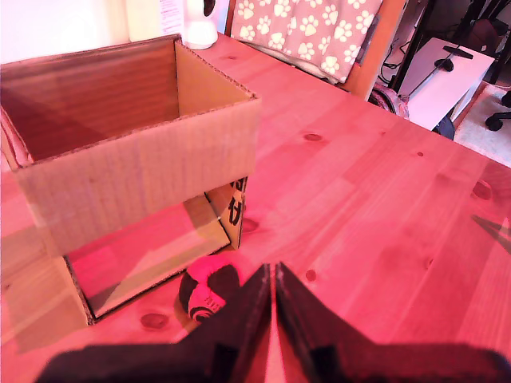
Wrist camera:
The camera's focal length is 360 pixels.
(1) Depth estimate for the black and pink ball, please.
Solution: Close to 29.3 cm.
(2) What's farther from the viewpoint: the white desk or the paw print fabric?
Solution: The white desk, I'd say.
